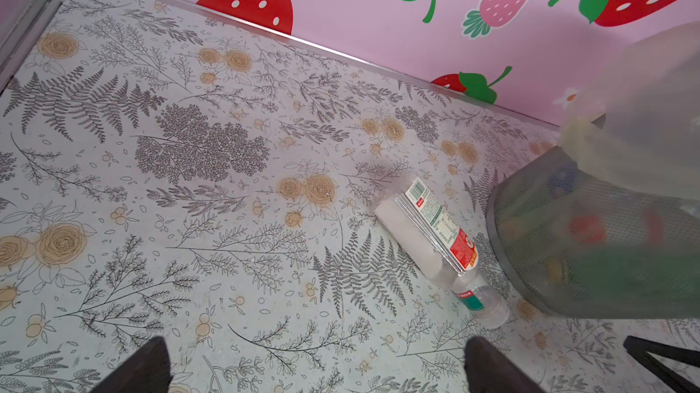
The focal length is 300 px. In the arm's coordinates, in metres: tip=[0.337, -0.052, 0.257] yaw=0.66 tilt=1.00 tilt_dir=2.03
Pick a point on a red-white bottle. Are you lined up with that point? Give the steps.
Red-white bottle: pixel (430, 233)
Going straight down, the gripper lands at: (244, 358)
Offset right in the picture ≈ 0.196 m
Offset up in the picture ≈ 0.117 m
Picture right, in the arm's axes = (cos(yaw), sin(yaw)) = (cos(0.66), sin(0.66)) = (0.790, 0.613)
Picture up, in the arm's axes = (-sin(yaw), cos(yaw)) = (-0.613, 0.790)
Move = offset right · picture right + offset up · picture up = 0.196 · (0.790, 0.613) + 0.117 · (-0.613, 0.790) = (0.083, 0.213) m
Goal = tip + move = (0.337, -0.052) + (0.083, 0.213) = (0.420, 0.161) m
Distance to move = √(0.083² + 0.213²) = 0.229 m
Lined up (within 0.02 m)? 0.229 ≥ 0.02, so no
